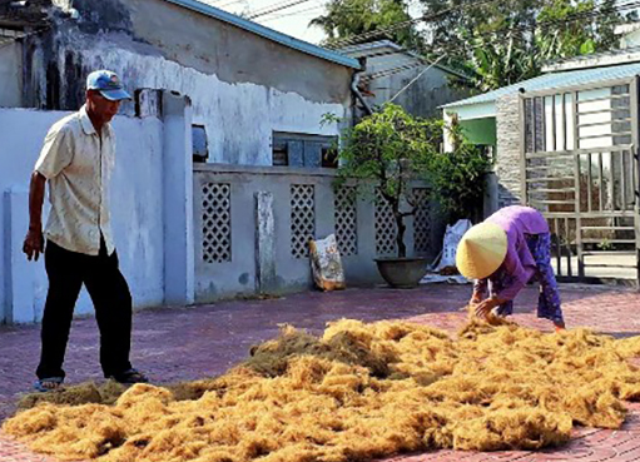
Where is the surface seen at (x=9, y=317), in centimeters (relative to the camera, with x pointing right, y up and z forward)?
(-324, -90, 1001)

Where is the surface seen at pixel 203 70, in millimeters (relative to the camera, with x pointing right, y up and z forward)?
(-2040, 2808, 16719)

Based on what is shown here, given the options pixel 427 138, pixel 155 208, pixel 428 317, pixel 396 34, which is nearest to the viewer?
pixel 428 317

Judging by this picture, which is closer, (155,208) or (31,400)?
(31,400)

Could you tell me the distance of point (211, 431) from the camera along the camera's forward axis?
13.7 feet

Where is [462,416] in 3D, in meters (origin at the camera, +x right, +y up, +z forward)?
(0.66, -0.86, 4.42)

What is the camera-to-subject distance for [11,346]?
27.5 feet

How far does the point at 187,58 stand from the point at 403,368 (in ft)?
38.6

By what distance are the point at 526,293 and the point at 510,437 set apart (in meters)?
8.31

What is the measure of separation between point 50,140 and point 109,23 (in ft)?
33.3

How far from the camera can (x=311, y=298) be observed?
1259cm

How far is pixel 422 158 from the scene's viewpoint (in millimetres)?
13932

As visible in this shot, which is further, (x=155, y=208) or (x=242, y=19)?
(x=242, y=19)

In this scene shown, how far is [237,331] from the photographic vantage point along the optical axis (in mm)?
9089

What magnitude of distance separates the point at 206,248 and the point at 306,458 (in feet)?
29.0

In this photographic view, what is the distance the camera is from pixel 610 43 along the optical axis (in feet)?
117

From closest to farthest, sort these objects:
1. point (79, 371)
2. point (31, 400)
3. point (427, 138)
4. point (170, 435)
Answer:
1. point (170, 435)
2. point (31, 400)
3. point (79, 371)
4. point (427, 138)

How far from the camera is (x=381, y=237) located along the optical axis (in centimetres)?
1497

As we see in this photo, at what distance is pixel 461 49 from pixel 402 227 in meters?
18.0

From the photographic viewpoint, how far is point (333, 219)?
1418 centimetres

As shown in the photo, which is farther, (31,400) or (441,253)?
(441,253)

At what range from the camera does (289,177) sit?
13609 mm

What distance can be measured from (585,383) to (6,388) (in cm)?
352
